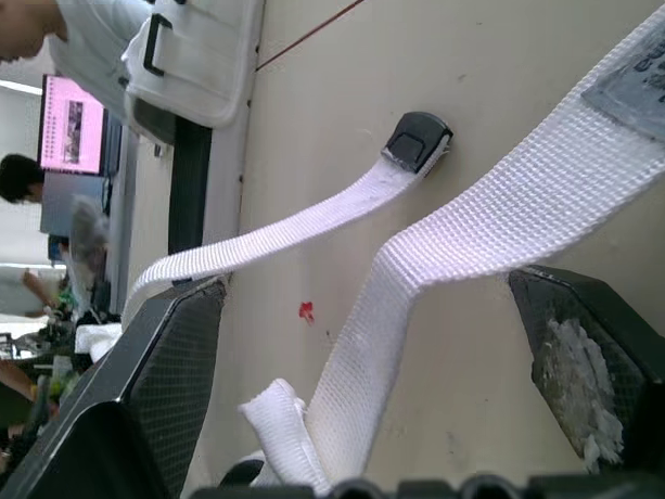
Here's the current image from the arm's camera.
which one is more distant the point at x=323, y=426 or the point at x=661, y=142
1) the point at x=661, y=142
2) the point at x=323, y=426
2) the point at x=323, y=426
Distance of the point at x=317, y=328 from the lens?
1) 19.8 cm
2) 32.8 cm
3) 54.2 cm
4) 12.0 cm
1) 19.8 cm
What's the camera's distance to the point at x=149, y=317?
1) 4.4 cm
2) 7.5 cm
2) 7.5 cm
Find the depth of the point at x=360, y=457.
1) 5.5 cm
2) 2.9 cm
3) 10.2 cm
3) 10.2 cm
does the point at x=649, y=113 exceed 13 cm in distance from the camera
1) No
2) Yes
1) No
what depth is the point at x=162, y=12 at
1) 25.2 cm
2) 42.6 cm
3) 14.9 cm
1) 25.2 cm
